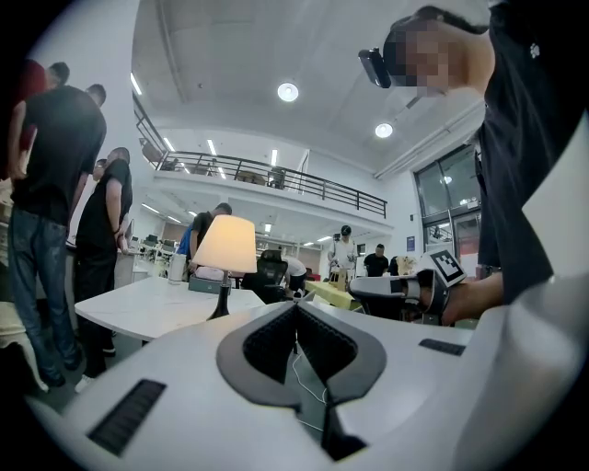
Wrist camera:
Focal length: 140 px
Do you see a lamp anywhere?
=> yes
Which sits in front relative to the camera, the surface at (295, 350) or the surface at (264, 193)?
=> I'd say the surface at (295, 350).
